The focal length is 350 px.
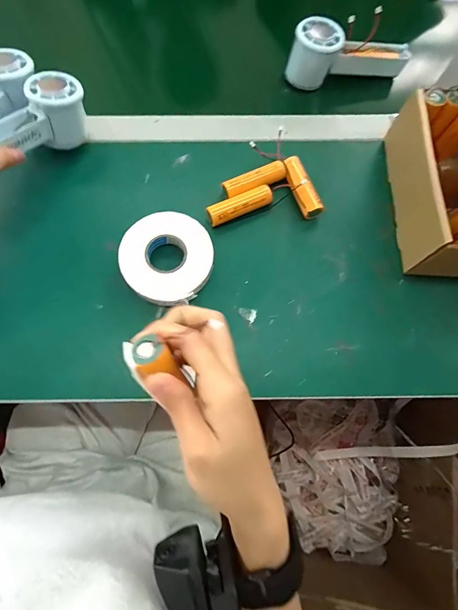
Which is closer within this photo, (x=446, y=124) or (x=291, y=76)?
(x=446, y=124)

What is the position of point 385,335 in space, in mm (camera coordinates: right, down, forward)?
(155, 29, 357)

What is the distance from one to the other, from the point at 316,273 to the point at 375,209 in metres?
0.10

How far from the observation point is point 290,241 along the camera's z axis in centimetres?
37.9

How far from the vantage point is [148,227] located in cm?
34.9

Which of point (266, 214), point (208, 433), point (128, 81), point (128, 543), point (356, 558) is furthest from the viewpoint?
point (128, 81)

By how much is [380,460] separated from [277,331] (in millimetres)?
621

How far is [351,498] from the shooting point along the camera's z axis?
0.81 meters

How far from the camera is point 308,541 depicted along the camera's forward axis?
0.81 m

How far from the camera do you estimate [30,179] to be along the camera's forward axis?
0.38 meters

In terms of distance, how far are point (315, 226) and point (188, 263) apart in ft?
0.49

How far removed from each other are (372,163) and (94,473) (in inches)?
19.31

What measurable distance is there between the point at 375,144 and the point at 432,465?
66.3 centimetres

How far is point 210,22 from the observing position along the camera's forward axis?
2.836 ft

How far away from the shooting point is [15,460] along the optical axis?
0.43 m

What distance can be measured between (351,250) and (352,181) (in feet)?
0.29

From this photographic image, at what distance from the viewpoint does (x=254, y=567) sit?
0.22 metres

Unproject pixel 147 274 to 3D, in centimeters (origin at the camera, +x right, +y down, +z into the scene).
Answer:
(-8.2, -3.2, 34.3)

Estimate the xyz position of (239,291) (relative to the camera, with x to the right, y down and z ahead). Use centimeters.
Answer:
(1.0, -1.5, 36.0)

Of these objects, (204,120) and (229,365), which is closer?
(229,365)

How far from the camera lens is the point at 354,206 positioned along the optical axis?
0.39 meters

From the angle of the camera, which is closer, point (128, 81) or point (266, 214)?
point (266, 214)

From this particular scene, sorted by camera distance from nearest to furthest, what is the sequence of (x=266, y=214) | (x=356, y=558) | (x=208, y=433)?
(x=208, y=433)
(x=266, y=214)
(x=356, y=558)
